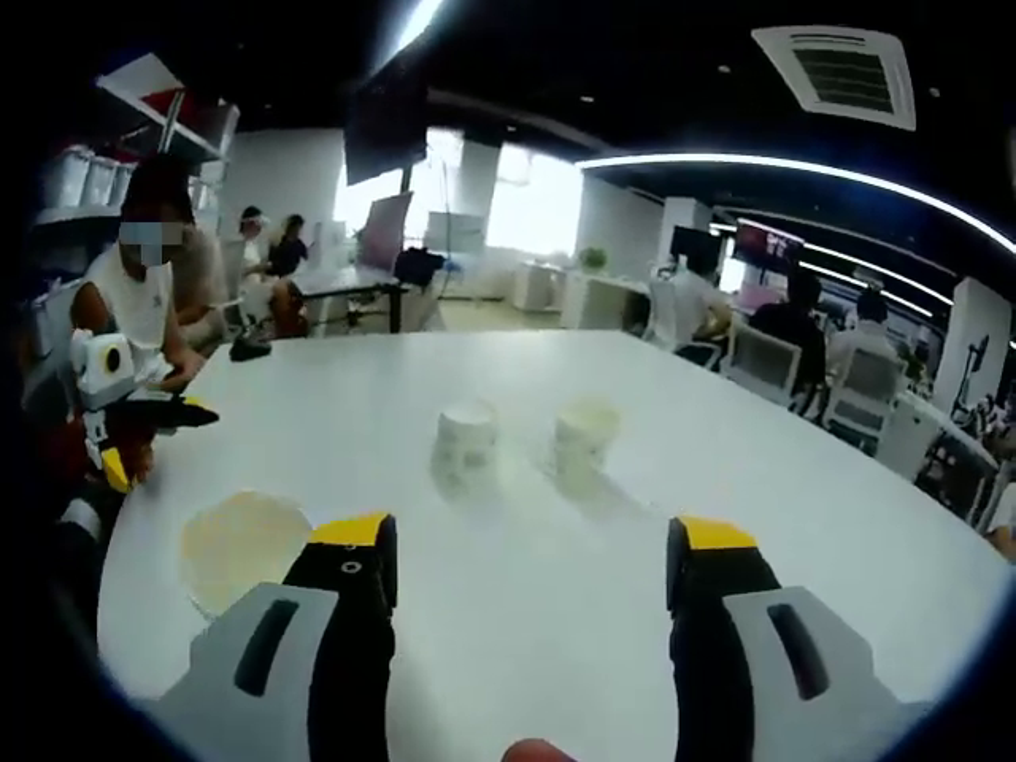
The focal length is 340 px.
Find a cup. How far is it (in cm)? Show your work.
Pixel: (588, 424)
Opposite edges: (555, 437), (604, 454)
Size in the image = √((604 − 555)² + (454 − 437)²) = 52 px
True size ≈ 5.2 cm
Distance from the camera = focal length × true size / size in the image = 340 × 5.2 / 52 = 34.0 cm
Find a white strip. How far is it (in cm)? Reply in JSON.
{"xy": [700, 157], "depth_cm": 316.1}
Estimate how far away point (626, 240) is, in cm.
629.2
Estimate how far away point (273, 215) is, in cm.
321.4
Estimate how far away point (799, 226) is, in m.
4.24
